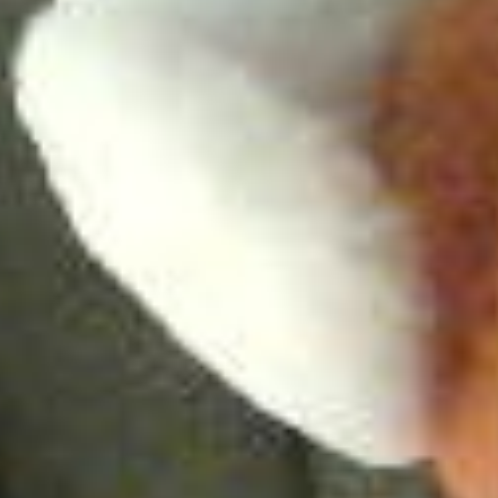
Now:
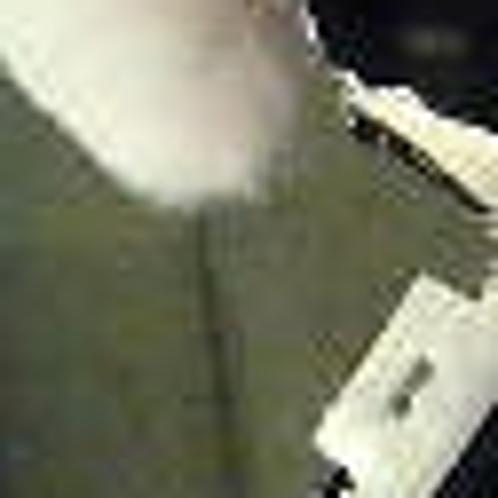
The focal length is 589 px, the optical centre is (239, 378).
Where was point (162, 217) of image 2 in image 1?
out of view
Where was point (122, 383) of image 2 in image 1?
hidden
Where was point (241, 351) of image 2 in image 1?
hidden
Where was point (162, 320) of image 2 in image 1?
hidden
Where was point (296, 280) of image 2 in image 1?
out of view
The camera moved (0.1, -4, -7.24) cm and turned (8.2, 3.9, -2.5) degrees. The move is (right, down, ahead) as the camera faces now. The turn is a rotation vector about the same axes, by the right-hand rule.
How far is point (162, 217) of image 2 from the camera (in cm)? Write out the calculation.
Same point in image 1: out of view, so can't triangulate
Estimated depth ~ 22.3 cm
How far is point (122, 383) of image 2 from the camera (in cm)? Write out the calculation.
Same point in image 1: hidden, so can't triangulate
Estimated depth ~ 24.1 cm
